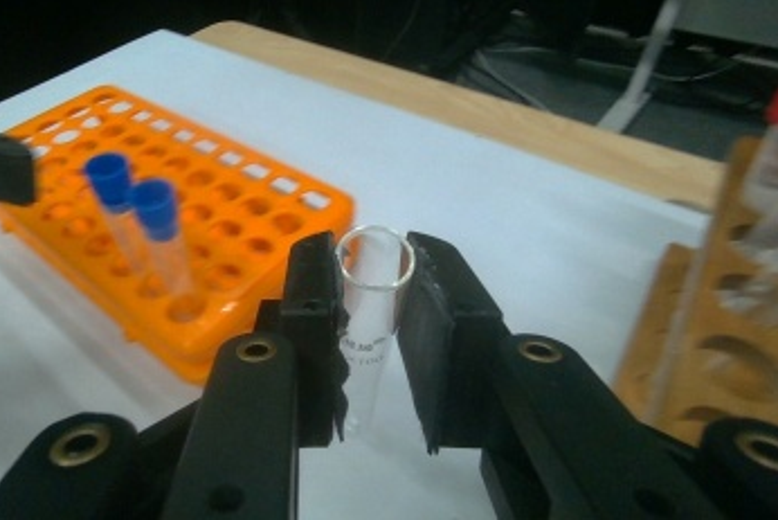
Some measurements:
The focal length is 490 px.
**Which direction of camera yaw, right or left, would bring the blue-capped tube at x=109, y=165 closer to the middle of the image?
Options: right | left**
left

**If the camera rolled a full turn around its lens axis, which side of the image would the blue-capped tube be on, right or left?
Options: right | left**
left

